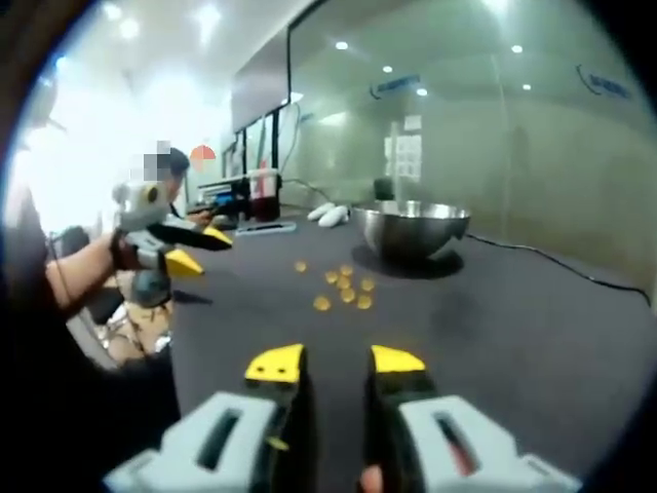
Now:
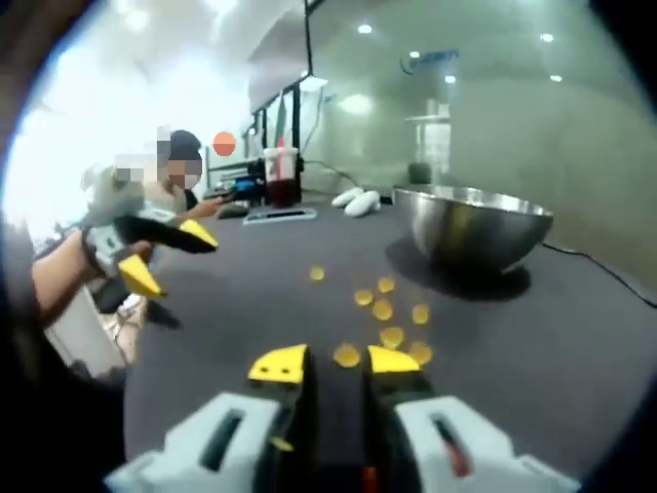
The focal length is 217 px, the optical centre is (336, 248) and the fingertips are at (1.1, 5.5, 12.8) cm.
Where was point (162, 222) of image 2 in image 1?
[187, 228]
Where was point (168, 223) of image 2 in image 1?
[193, 229]
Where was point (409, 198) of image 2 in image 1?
[361, 214]
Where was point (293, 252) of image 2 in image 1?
[280, 255]
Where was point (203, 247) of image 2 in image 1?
[222, 245]
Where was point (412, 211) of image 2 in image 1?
[363, 223]
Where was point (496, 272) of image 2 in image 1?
[430, 263]
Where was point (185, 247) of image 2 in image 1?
[207, 246]
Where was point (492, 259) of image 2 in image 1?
[427, 254]
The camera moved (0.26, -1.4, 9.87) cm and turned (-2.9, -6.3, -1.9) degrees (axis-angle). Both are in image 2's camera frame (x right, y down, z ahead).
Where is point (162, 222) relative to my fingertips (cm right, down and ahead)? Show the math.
Same point in image 1: (187, 228)
Lens distortion: too large to triangulate
Estimated depth: about 16.9 cm
Right of the camera: about -17.9 cm
Down from the camera: about -2.7 cm
From the fingertips = (right, down, depth) - fingertips = (-17.9, -2.7, 16.9) - (1.1, 5.5, 12.8) = (-19.0, -8.2, 4.1) cm
Is that point where the fingertips would close? no
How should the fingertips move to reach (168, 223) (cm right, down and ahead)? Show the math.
Same point in image 1: (193, 229)
Lens distortion: too large to triangulate
Estimated depth: about 17.1 cm
Right of the camera: about -17.1 cm
Down from the camera: about -2.6 cm
From the fingertips = (right, down, depth) - fingertips = (-17.1, -2.6, 17.1) - (1.1, 5.5, 12.8) = (-18.2, -8.1, 4.3) cm
Is that point where the fingertips would close? no
